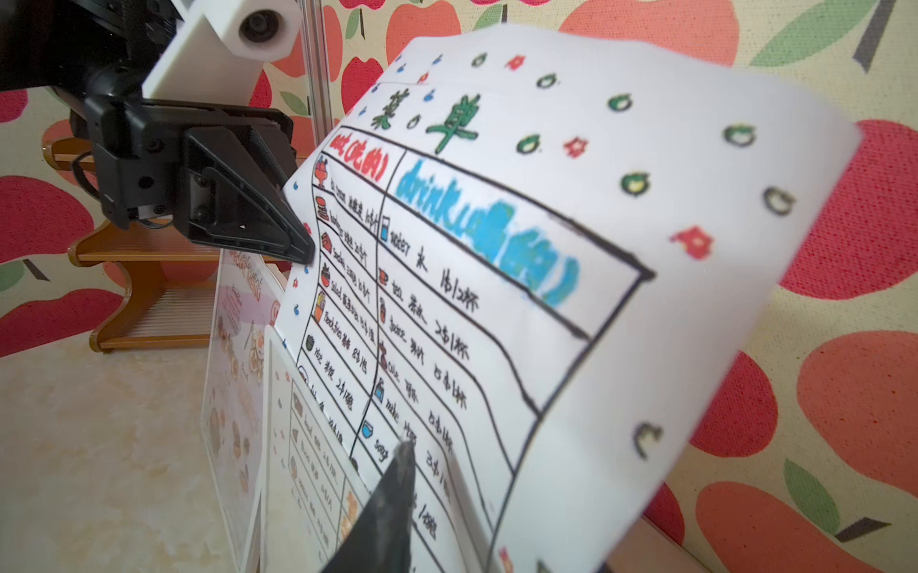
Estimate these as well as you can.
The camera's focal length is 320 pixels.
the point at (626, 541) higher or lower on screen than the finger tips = lower
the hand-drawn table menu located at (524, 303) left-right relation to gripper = right
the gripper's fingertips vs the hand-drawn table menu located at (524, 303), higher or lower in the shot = lower
